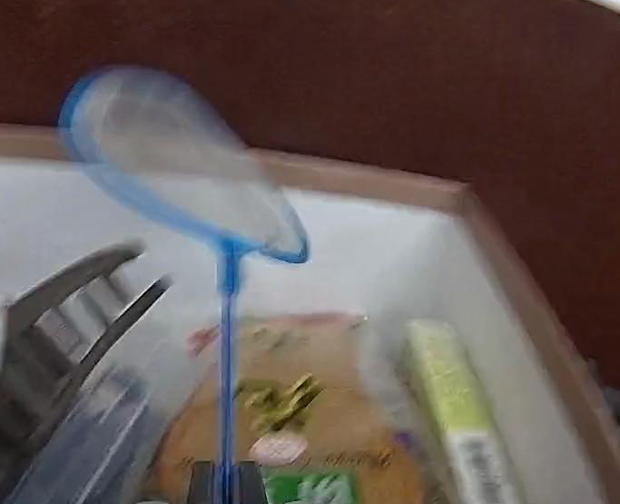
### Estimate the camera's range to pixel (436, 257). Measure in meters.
approximately 0.325 metres

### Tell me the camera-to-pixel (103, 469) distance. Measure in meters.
approximately 0.188 metres

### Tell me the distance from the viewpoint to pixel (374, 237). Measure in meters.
approximately 0.328 metres

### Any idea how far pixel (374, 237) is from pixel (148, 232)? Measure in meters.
approximately 0.108 metres

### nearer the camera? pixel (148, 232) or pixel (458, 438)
pixel (458, 438)

